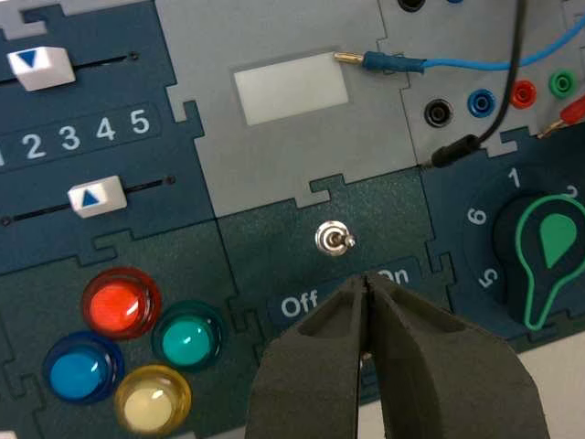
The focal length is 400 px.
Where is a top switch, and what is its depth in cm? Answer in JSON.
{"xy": [41, 68], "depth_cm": 15.3}
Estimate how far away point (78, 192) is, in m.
0.158
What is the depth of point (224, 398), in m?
0.187
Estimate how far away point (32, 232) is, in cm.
17.0
